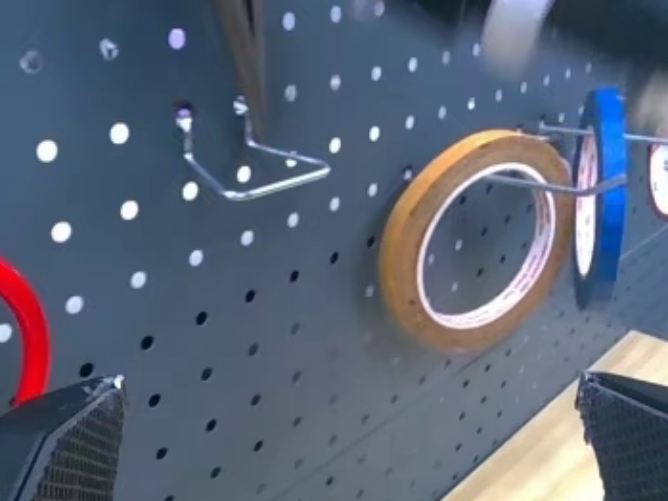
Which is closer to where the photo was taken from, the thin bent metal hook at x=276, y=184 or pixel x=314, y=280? the thin bent metal hook at x=276, y=184
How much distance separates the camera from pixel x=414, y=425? around 421 mm
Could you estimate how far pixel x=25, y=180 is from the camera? around 198 mm
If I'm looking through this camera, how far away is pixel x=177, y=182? around 240 mm
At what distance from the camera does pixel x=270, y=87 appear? around 260 mm
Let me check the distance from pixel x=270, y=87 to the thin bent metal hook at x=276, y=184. around 33 mm
